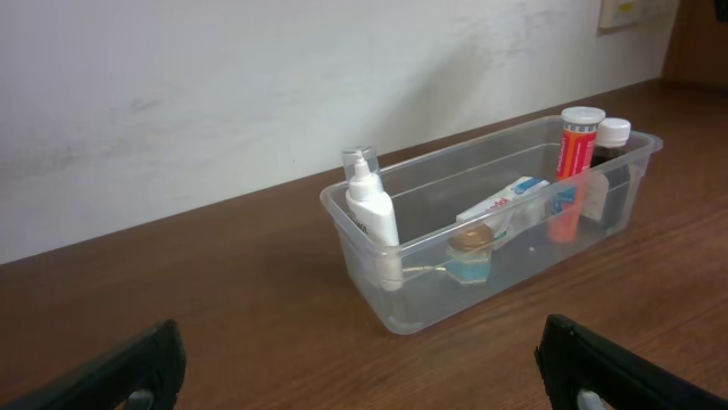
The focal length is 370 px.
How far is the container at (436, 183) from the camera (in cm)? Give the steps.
Real size ≈ 16.2 cm
Edges: (480, 137), (527, 278)
Size in the image = √((527 − 480)² + (278 − 137)²) = 149 px
Depth = focal length × real size ÷ size in the image = 370 × 16.2 ÷ 149 = 40.2 cm
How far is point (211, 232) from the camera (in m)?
0.522
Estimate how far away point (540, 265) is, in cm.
35.5
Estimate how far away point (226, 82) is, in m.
0.546
